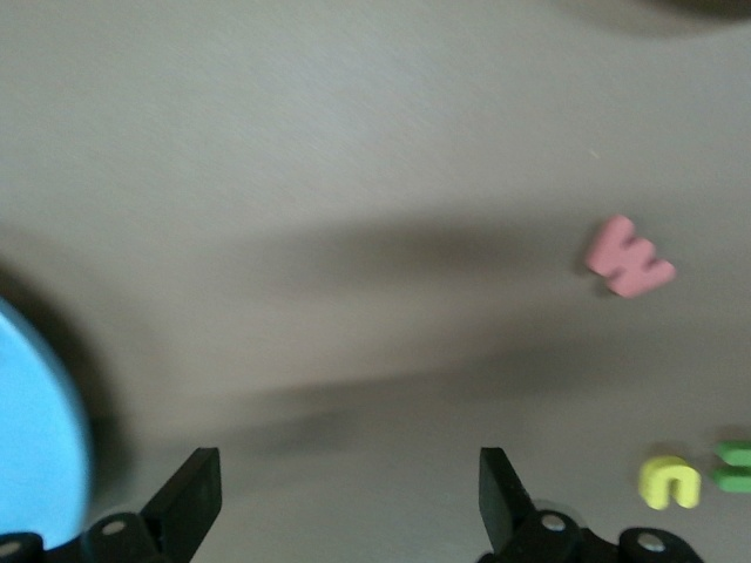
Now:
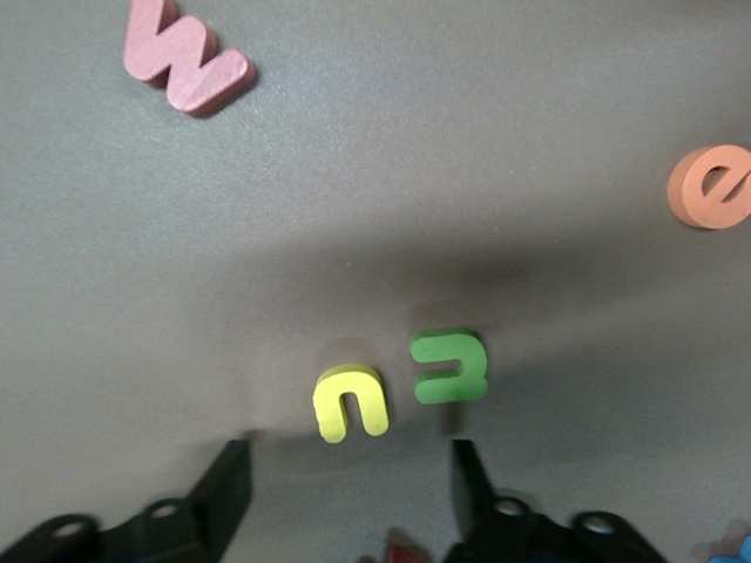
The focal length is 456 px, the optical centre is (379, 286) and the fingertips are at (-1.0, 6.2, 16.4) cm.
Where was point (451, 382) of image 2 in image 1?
[749, 480]
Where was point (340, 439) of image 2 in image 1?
[663, 508]
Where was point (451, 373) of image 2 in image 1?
[747, 473]
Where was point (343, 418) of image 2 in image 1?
[667, 494]
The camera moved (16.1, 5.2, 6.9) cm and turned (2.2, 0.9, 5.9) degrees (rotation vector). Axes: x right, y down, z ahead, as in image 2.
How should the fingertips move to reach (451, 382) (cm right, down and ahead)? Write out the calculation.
Match in image 1: (749, 480)
Lens distortion: small
With the camera's turn undone = (749, 480) rotated by (-2.2, -0.9, -5.9) degrees = (762, 459)
Shift in x = 762 − 451 = 311 px
Pixels from centre = 762 − 379 = 383 px
Depth = (focal length × move right − pixels from centre × move ahead) ÷ shift = (456 × 16.1 − 383 × 6.9) ÷ 311 = (7341.6 − 2642.7) ÷ 311 = 4698.9 ÷ 311 = 15.1 cm
Right of the camera = (x − centre x) × depth ÷ focal length = (451 − 379) × 15.1 ÷ 456 = 2.4 cm
Down from the camera = (y − centre y) × depth ÷ focal length = (382 − 286) × 15.1 ÷ 456 = 3.2 cm
From the fingertips = (right, down, depth) − fingertips = (2.4, 3.2, 15.1) − (-1.0, 6.2, 16.4) = (3.4, -3.0, -1.3) cm
Between the fingers? no
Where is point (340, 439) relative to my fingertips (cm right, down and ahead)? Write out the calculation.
Match in image 1: (663, 508)
Lens distortion: small
With the camera's turn undone = (663, 508) rotated by (-2.2, -0.9, -5.9) degrees = (681, 497)
Shift in x = 681 − 340 = 341 px
Pixels from centre = 681 − 379 = 302 px
Depth = (focal length × move right − pixels from centre × move ahead) ÷ shift = (456 × 16.1 − 302 × 6.9) ÷ 341 = (7341.6 − 2083.8) ÷ 341 = 5257.8 ÷ 341 = 15.4 cm
Right of the camera = (x − centre x) × depth ÷ focal length = (340 − 379) × 15.4 ÷ 456 = -1.3 cm
Down from the camera = (y − centre y) × depth ÷ focal length = (439 − 286) × 15.4 ÷ 456 = 5.2 cm
From the fingertips = (right, down, depth) − fingertips = (-1.3, 5.2, 15.4) − (-1.0, 6.2, 16.4) = (-0.3, -1.0, -1.0) cm
Between the fingers? maybe
